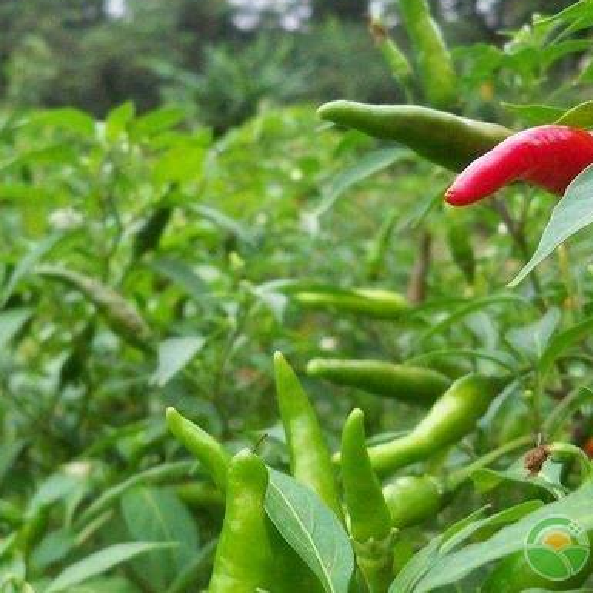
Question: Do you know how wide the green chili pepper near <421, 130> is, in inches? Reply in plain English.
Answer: Width-wise, the green chili pepper near <421, 130> comes in at 0.4 inches.

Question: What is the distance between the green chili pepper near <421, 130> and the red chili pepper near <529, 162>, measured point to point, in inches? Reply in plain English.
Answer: Going straight from the green chili pepper near <421, 130> to the red chili pepper near <529, 162> covers 1.3 inches.

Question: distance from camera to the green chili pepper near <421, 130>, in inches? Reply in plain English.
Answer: The distance between the lens and the green chili pepper near <421, 130> is 15.9 inches.

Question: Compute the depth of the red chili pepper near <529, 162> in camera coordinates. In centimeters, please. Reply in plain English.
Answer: In this image, the depth of the red chili pepper near <529, 162> is roughly 38.4 centimeters.

